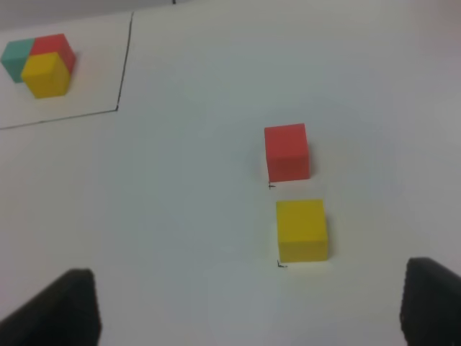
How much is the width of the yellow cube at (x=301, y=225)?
0.04 meters
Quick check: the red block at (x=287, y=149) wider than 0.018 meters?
yes
